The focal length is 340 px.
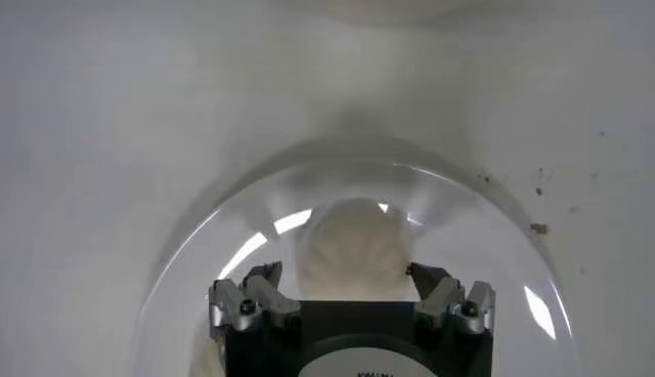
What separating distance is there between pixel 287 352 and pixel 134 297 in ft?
0.58

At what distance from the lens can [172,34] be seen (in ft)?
0.86

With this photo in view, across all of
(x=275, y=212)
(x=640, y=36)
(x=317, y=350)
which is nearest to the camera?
(x=317, y=350)

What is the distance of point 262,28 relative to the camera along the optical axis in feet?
0.87

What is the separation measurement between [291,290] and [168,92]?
178mm

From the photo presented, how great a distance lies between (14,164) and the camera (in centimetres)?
25.4

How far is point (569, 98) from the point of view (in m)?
0.27

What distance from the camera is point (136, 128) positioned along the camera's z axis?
25.8cm

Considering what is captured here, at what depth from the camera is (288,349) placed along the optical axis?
13.5 cm

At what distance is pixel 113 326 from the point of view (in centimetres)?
25.0

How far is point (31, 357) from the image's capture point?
247mm

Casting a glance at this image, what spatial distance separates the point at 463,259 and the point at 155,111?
0.26 m

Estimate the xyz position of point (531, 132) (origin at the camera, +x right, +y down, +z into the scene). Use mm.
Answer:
(160, -48, 269)

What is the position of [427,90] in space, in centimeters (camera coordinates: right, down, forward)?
(7.6, -8.0, 26.8)

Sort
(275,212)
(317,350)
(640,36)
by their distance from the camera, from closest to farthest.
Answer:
(317,350)
(275,212)
(640,36)

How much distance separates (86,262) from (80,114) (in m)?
0.11

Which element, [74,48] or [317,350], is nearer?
[317,350]

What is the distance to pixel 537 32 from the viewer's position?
10.77 inches

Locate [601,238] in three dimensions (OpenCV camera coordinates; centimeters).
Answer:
(21.4, 3.6, 26.6)

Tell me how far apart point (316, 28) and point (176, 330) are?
247 mm

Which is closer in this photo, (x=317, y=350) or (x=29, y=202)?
(x=317, y=350)

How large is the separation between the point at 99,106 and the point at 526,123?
334 millimetres

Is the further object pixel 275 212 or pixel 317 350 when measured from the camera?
pixel 275 212
